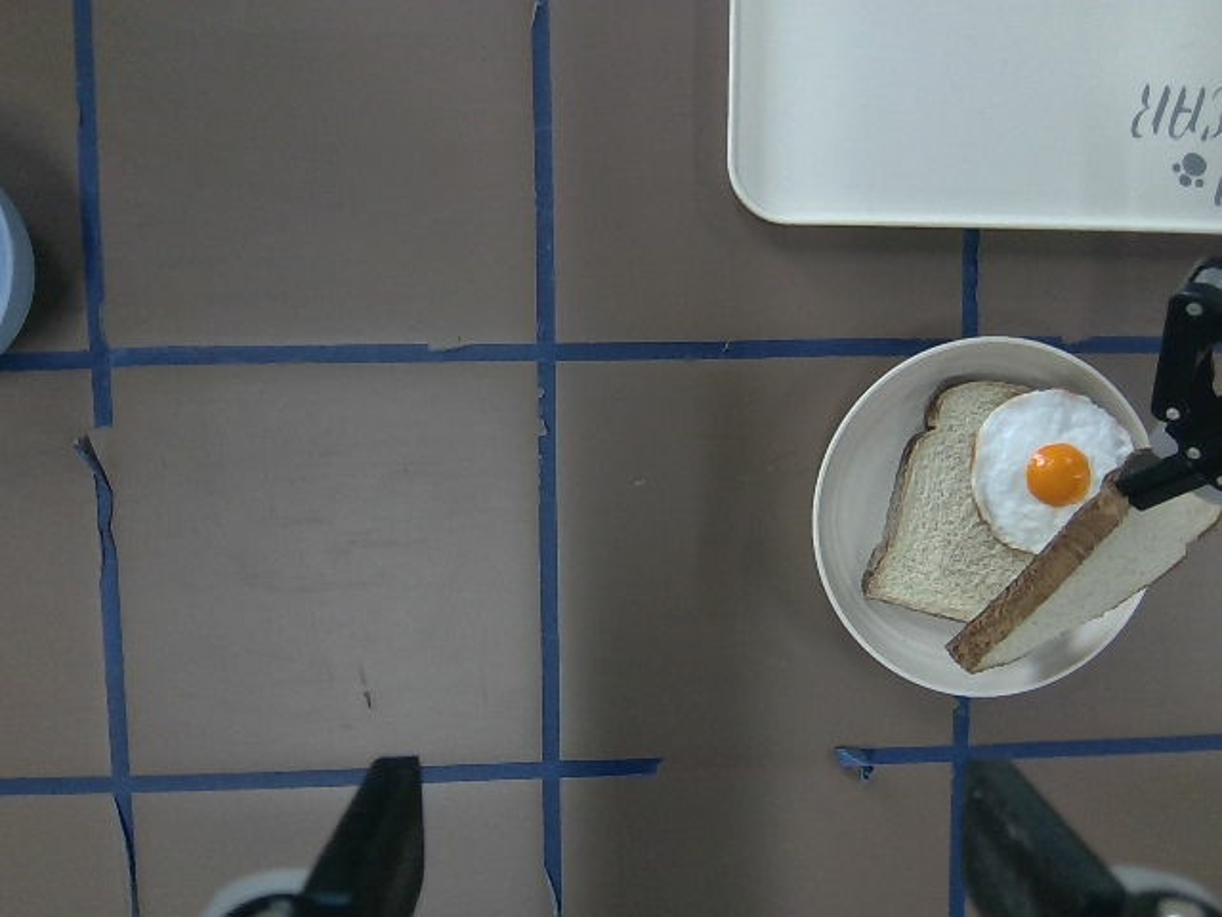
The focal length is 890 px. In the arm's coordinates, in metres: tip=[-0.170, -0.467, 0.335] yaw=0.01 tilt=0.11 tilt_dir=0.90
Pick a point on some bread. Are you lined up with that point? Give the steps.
Bread: at (1114, 549)
Going straight down, the gripper lands at: (603, 547)
Gap right in the image ≈ 0.223 m
Gap up in the image ≈ 0.008 m
Image right, in the arm's axes = (cos(yaw), sin(yaw)) = (cos(0.01), sin(0.01)) = (1.000, 0.010)
Image up, in the arm's axes = (-sin(yaw), cos(yaw)) = (-0.010, 1.000)
Move = gap right * image right + gap up * image up = 0.223 * (1.000, 0.010) + 0.008 * (-0.010, 1.000) = (0.223, 0.010) m
Target = tip + move = (-0.170, -0.467) + (0.223, 0.010) = (0.053, -0.457) m
Distance to move = sqrt(0.223^2 + 0.010^2) = 0.223 m
Lined up (within 0.02 m)? 0.223 >= 0.02, so no
